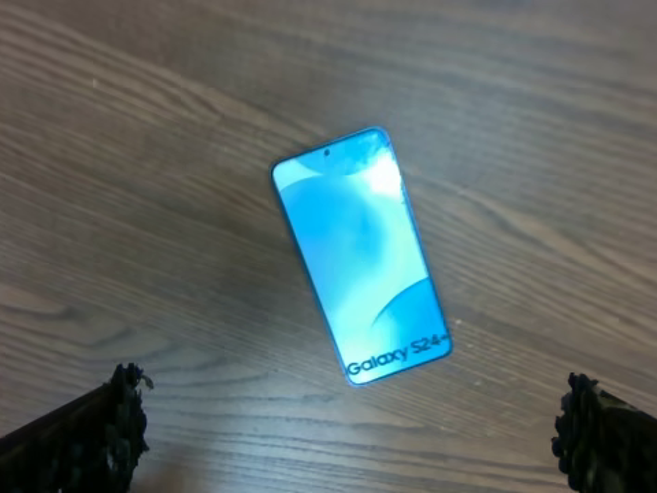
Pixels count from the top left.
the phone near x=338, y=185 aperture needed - 7.4 cm
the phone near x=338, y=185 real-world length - 15.6 cm
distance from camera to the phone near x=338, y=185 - 27.4 cm
